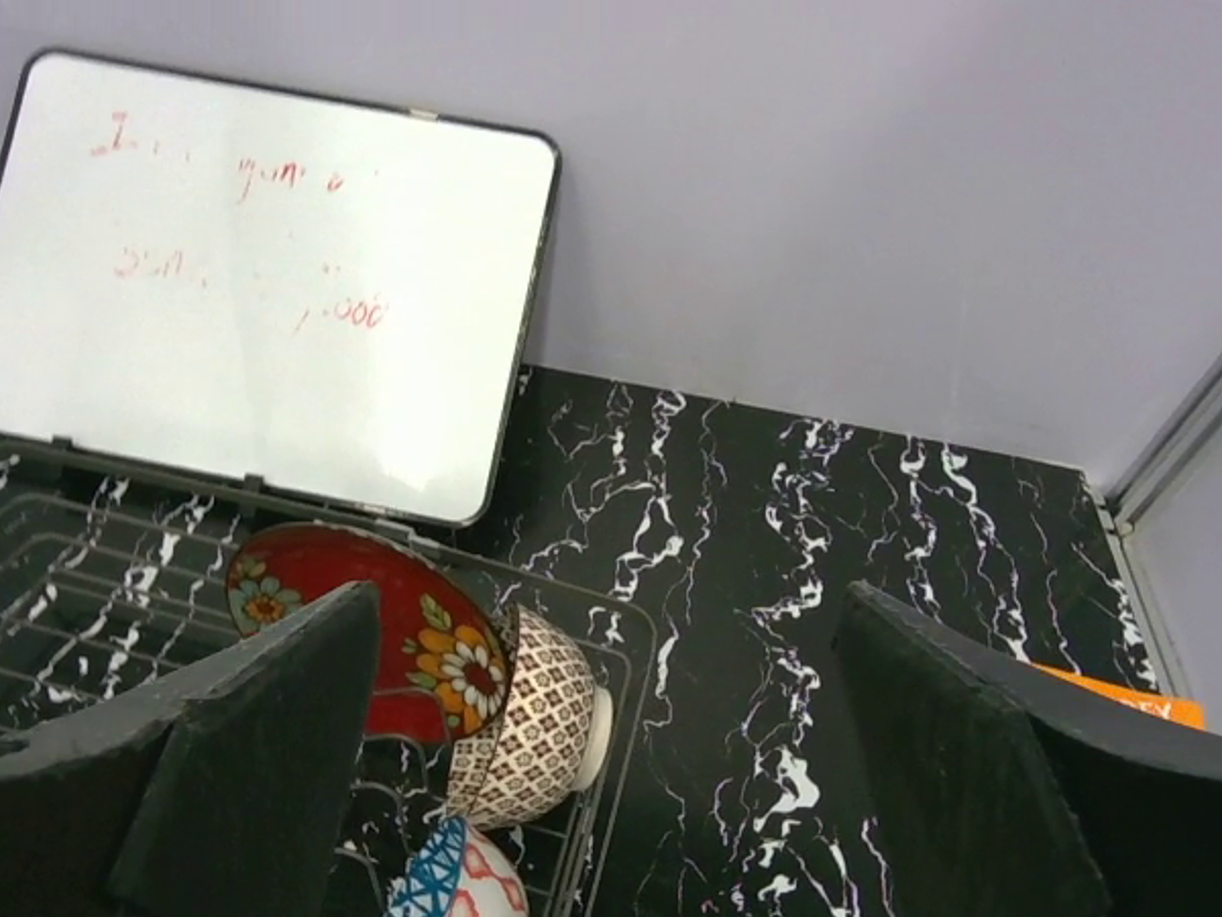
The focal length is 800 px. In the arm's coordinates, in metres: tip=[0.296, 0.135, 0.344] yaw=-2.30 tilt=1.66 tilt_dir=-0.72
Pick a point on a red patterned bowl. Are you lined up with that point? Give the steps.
Red patterned bowl: at (440, 651)
Spot straight below the gripper: below the picture
Gap right in the picture ≈ -0.068 m
Gap up in the picture ≈ 0.151 m
Picture right, in the arm's axes = (cos(yaw), sin(yaw)) = (cos(-2.30), sin(-2.30)) = (-0.666, -0.746)
Picture up, in the arm's axes = (-sin(yaw), cos(yaw)) = (0.746, -0.666)
Move = gap right * picture right + gap up * picture up = -0.068 * (-0.666, -0.746) + 0.151 * (0.746, -0.666) = (0.158, -0.050) m
Goal = tip + move = (0.296, 0.135) + (0.158, -0.050) = (0.454, 0.085) m
Length of the move = sqrt(0.158^2 + (-0.050)^2) = 0.166 m
Lined up (within 0.02 m)? 0.166 >= 0.02, so no
